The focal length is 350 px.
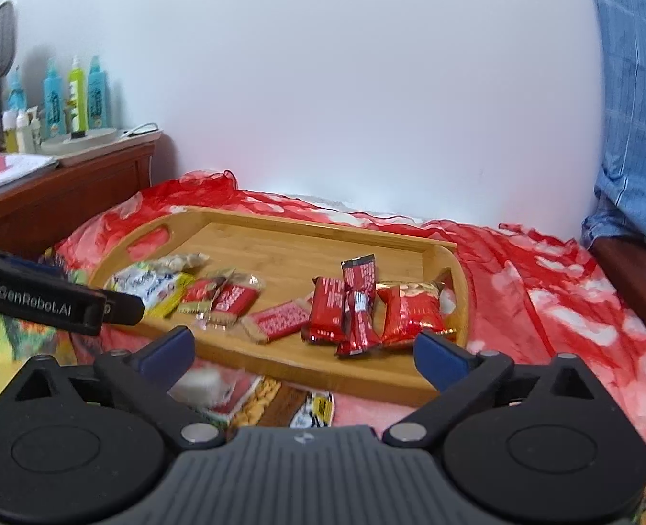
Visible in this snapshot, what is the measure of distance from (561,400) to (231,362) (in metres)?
0.233

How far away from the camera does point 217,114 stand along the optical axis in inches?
27.45

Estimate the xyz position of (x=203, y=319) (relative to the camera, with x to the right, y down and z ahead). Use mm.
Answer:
(-102, 50, 291)

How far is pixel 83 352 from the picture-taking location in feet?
0.823

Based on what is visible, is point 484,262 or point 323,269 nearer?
point 323,269

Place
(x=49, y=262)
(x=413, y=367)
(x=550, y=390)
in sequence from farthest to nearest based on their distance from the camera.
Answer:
(x=49, y=262)
(x=413, y=367)
(x=550, y=390)

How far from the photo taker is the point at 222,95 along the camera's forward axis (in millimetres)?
676

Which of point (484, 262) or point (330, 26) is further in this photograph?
point (330, 26)

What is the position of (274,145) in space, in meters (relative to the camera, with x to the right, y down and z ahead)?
(-0.098, -0.239, 0.702)

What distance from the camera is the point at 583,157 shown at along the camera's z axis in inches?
21.70

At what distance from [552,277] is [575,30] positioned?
0.487 metres

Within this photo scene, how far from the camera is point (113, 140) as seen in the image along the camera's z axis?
0.579 metres

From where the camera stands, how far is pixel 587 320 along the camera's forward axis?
0.337 meters

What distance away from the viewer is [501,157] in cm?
60.4

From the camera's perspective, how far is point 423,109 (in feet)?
1.983

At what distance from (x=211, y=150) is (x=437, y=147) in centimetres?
48.0

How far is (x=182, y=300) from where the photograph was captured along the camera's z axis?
314mm

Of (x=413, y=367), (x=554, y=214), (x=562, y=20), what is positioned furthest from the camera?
(x=554, y=214)

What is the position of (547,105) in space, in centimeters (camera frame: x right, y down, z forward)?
(43.3, -29.0, 53.2)

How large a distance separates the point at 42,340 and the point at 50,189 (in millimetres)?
305

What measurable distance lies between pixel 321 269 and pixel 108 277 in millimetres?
231

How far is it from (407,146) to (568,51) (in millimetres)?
399

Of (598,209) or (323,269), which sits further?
(598,209)
